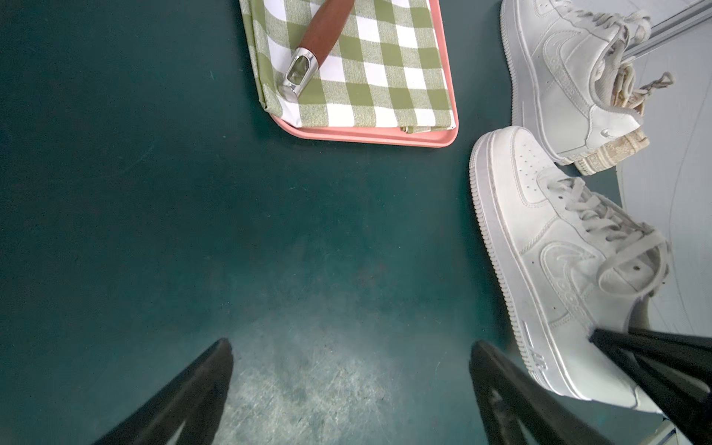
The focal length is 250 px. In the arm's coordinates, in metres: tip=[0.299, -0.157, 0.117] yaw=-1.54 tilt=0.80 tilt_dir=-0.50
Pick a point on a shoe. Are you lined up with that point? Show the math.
Shoe: pixel (540, 238)
Where the gripper would land, going straight down: (289, 315)
Error right in the image ~ 0.241 m
Error up in the image ~ 0.061 m
Image right, in the arm's axes = (cos(yaw), sin(yaw)) = (cos(-1.54), sin(-1.54)) = (0.031, -1.000)
Image up, in the arm's axes = (-sin(yaw), cos(yaw)) = (1.000, 0.031)
Move = error right * image right + error up * image up = 0.241 * (0.031, -1.000) + 0.061 * (1.000, 0.031) = (0.068, -0.239) m
Goal = tip + move = (0.299, -0.157) + (0.068, -0.239) = (0.367, -0.396) m
Length of the move = sqrt(0.068**2 + (-0.239)**2) = 0.248 m
Lined up (within 0.02 m)? 0.248 >= 0.02, so no
